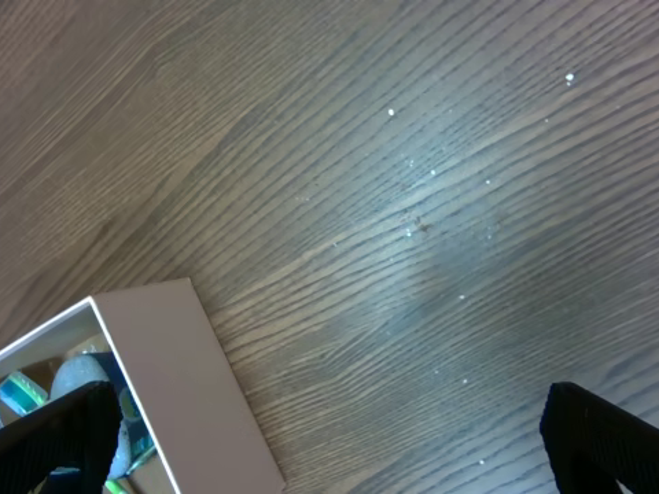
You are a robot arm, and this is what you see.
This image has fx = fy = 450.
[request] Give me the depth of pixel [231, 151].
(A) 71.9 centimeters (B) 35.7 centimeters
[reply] (B) 35.7 centimeters
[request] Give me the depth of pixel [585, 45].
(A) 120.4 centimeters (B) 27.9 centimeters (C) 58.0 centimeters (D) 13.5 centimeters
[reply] (B) 27.9 centimeters
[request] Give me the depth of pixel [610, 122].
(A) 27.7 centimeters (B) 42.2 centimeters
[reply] (A) 27.7 centimeters
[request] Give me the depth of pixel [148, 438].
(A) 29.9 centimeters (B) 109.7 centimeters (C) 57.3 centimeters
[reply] (A) 29.9 centimeters
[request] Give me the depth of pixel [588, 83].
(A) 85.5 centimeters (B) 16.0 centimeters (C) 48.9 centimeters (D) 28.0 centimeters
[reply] (D) 28.0 centimeters
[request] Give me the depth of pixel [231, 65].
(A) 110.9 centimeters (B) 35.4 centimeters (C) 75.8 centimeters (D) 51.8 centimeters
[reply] (B) 35.4 centimeters
